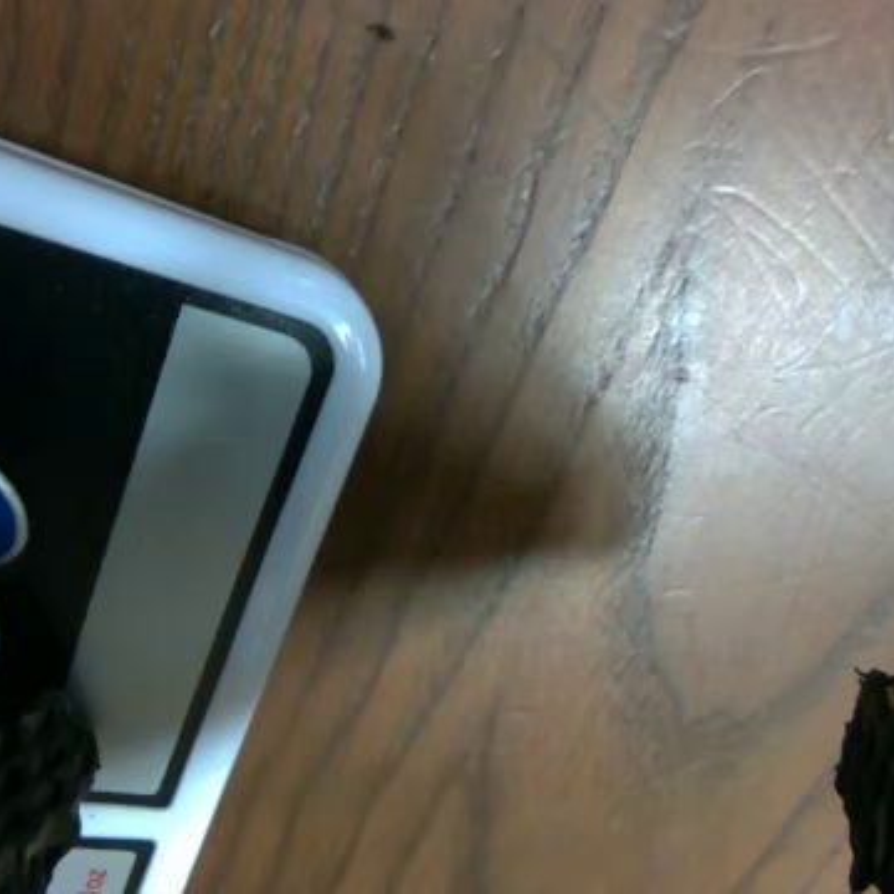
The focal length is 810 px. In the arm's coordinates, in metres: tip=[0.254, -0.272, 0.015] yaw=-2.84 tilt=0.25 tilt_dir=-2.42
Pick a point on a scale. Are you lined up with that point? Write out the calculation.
Scale: pixel (26, 381)
Going straight down, the gripper lands at: (422, 612)
Offset right in the image ≈ -0.042 m
Offset up in the image ≈ 0.043 m
Image right, in the arm's axes = (cos(yaw), sin(yaw)) = (cos(-2.84), sin(-2.84)) = (-0.955, -0.297)
Image up, in the arm's axes = (-sin(yaw), cos(yaw)) = (0.297, -0.955)
Move = offset right × image right + offset up × image up = -0.042 × (-0.955, -0.297) + 0.043 × (0.297, -0.955) = (0.053, -0.029) m
Goal = tip + move = (0.254, -0.272) + (0.053, -0.029) = (0.307, -0.301) m
Length of the move = √(0.053² + (-0.029)²) = 0.060 m
Lined up (within 0.02 m)? 0.060 ≥ 0.02, so no
